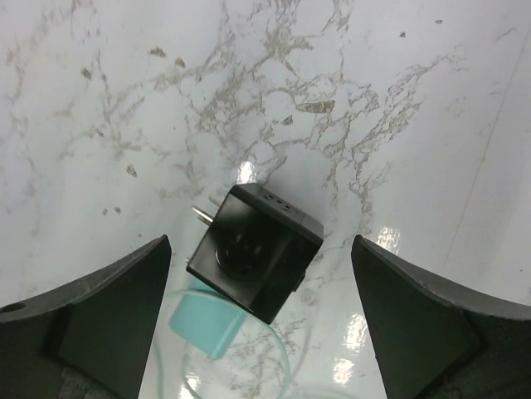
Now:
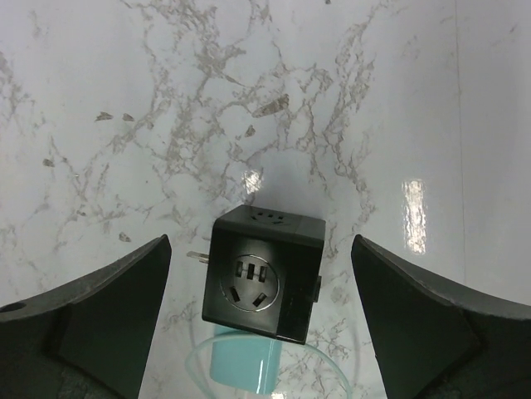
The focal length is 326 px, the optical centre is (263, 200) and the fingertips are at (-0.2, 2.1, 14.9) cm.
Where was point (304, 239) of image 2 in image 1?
[307, 233]
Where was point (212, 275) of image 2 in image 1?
[211, 234]
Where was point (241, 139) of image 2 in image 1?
[277, 124]
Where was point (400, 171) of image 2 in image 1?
[405, 207]
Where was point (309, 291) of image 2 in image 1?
[294, 279]
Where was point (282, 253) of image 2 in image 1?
[283, 238]
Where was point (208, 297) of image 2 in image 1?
[200, 251]
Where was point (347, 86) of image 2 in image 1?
[389, 116]
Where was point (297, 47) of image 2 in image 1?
[360, 64]
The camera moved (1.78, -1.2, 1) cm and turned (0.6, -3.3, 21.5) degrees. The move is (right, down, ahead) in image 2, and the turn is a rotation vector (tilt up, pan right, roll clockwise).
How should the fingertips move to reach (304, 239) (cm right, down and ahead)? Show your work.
Same point in image 1: (307, 233)
Lens distortion: small
Corrected for the turn = (307, 233) rotated by (-0.6, 3.3, -21.5) degrees = (336, 215)
Disparity in x = 336 - 304 = 32 px
Pixels from centre = 336 - 263 = 73 px
Depth = (focal length * move right - pixels from centre * move ahead) / disparity = (326 * 1.78 - 73 * 1) / 32 = (580.28 - 73) / 32 = 507.28 / 32 = 15.9 cm
Right of the camera = (x - centre x) * depth / focal length = (304 - 263) * 15.9 / 326 = 2.0 cm
Down from the camera = (y - centre y) * depth / focal length = (239 - 200) * 15.9 / 326 = 1.9 cm
From the fingertips = (right, down, depth) - fingertips = (2.0, 1.9, 15.9) - (-0.2, 2.1, 14.9) = (2.2, -0.2, 1.0) cm
Between the fingers? maybe
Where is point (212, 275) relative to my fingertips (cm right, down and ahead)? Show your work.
Same point in image 1: (211, 234)
Lens distortion: small
Corrected for the turn = (211, 234) rotated by (-0.6, 3.3, -21.5) degrees = (246, 250)
Disparity in x = 246 - 212 = 34 px
Pixels from centre = 246 - 263 = -17 px
Depth = (focal length * move right - pixels from centre * move ahead) / disparity = (326 * 1.78 - (-17) * 1) / 34 = (580.28 - (-17)) / 34 = 597.28 / 34 = 17.6 cm
Right of the camera = (x - centre x) * depth / focal length = (212 - 263) * 17.6 / 326 = -2.8 cm
Down from the camera = (y - centre y) * depth / focal length = (275 - 200) * 17.6 / 326 = 4.0 cm
From the fingertips = (right, down, depth) - fingertips = (-2.8, 4.0, 17.6) - (-0.2, 2.1, 14.9) = (-2.6, 1.9, 2.7) cm
Between the fingers? no
